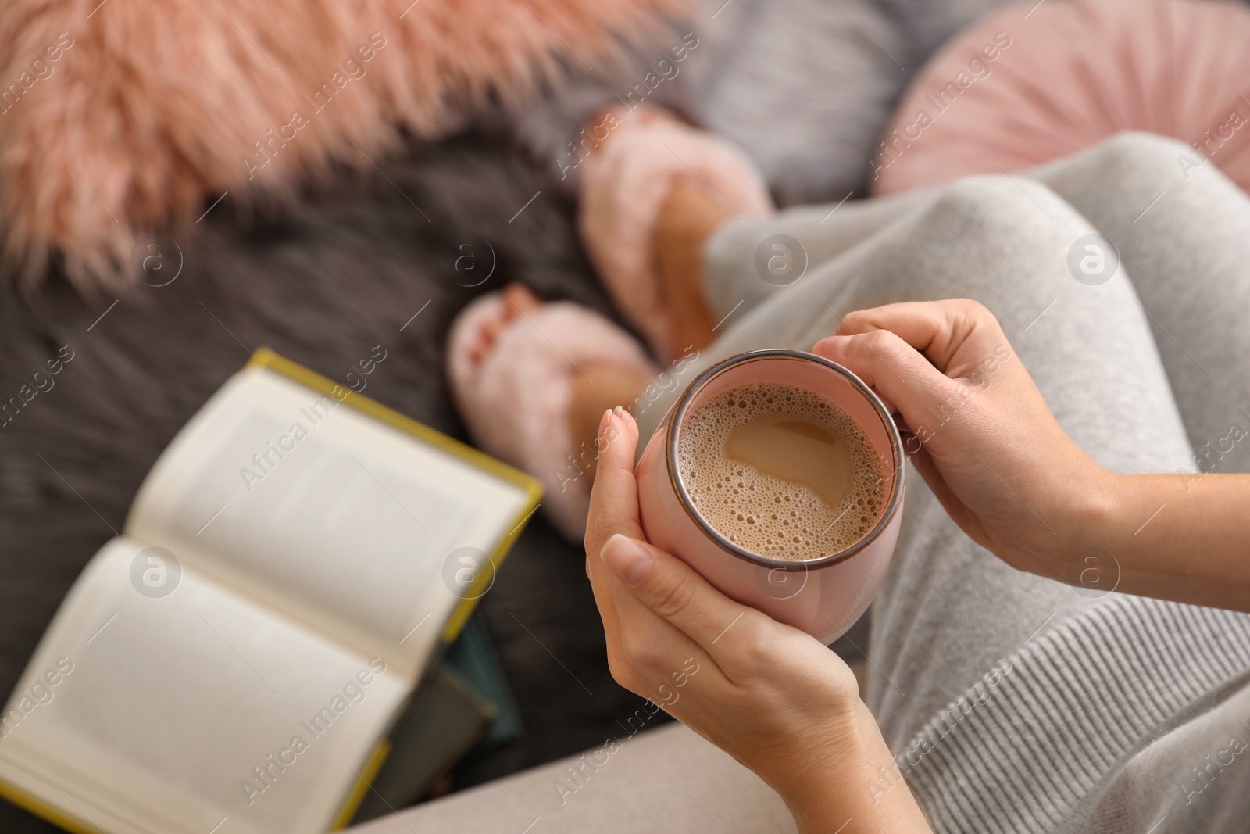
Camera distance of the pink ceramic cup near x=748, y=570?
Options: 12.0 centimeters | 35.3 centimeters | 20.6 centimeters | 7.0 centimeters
35.3 centimeters
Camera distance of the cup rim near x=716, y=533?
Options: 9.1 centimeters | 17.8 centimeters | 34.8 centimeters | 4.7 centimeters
34.8 centimeters
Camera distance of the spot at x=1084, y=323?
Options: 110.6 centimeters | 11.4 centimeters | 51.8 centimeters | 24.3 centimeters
51.8 centimeters
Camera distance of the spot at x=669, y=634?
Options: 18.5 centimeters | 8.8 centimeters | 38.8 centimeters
38.8 centimeters
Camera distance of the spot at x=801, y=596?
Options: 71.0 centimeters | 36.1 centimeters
36.1 centimeters
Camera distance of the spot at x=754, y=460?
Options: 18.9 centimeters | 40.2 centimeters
40.2 centimeters
